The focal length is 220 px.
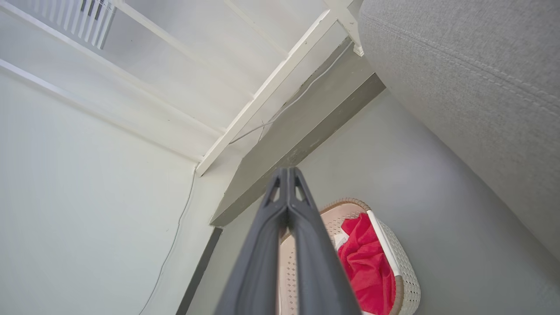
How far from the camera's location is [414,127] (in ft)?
1.750

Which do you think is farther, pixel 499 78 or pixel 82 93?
pixel 82 93

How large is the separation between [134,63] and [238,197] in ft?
2.340

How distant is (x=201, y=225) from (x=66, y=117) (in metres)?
0.687

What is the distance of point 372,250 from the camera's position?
0.371 m

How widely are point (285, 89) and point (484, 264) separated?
0.906 metres

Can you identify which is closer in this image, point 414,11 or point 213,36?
point 414,11

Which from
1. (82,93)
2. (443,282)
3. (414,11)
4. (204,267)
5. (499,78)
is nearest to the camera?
(499,78)

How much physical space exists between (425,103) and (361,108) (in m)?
0.459

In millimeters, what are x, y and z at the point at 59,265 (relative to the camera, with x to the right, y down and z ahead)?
(-807, 401, 737)

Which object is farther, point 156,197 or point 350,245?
point 156,197

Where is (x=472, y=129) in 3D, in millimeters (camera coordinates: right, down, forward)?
(185, -26, 199)

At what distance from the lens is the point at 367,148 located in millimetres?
620

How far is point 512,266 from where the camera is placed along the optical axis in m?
0.299

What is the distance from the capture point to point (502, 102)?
155mm

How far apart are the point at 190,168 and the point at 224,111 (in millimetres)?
321

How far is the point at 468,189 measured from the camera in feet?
1.270

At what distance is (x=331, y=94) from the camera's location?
2.503 feet

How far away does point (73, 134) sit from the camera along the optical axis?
2.471ft

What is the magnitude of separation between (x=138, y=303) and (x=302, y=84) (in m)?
1.212

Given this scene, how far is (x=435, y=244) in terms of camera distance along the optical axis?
1.271ft

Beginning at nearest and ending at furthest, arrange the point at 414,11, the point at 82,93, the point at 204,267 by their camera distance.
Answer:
the point at 414,11 → the point at 82,93 → the point at 204,267

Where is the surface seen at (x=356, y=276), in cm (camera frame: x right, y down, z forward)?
(13.6, 21.1, 37.2)
